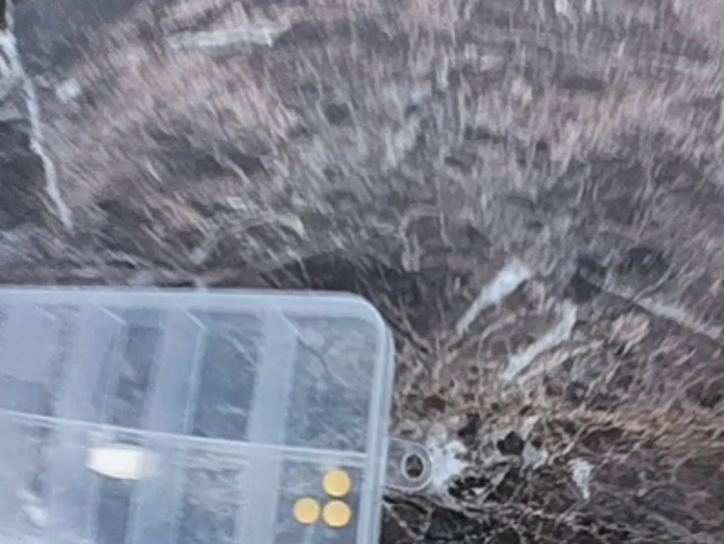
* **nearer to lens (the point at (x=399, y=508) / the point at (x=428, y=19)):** the point at (x=399, y=508)
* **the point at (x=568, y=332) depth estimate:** 5 in
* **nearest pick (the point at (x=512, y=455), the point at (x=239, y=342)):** the point at (x=512, y=455)
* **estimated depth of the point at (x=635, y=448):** 5 in
